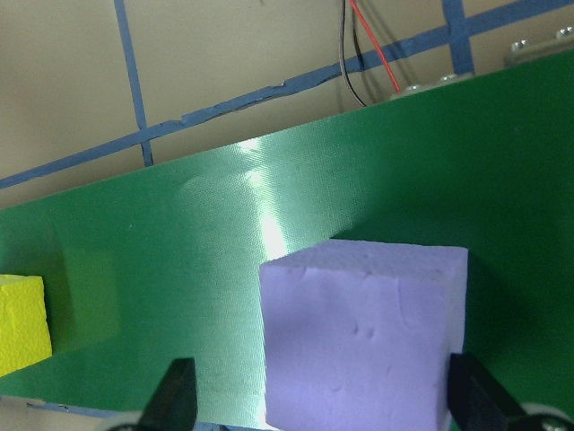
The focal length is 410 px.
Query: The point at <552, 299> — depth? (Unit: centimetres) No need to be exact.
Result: I'd say 15 centimeters.
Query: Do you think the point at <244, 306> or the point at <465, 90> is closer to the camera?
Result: The point at <465, 90>, it seems.
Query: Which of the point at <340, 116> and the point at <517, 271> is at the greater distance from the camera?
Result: The point at <340, 116> sits farther back.
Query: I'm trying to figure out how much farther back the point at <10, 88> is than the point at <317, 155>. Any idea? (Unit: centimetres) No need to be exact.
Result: 22 centimeters farther.
